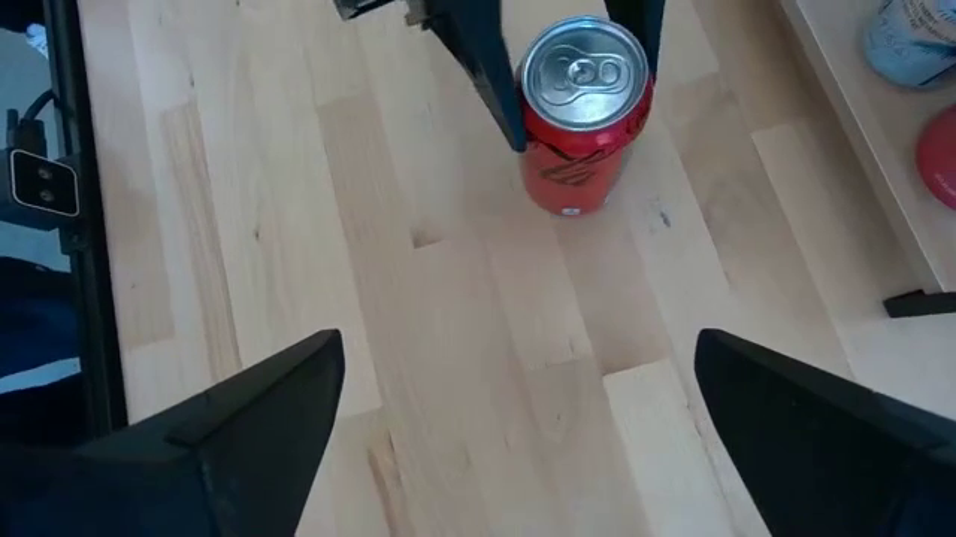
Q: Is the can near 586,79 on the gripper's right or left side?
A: right
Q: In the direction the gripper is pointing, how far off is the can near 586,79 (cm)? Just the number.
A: 13
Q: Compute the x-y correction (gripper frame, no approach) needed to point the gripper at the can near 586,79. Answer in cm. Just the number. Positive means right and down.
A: 4, -6
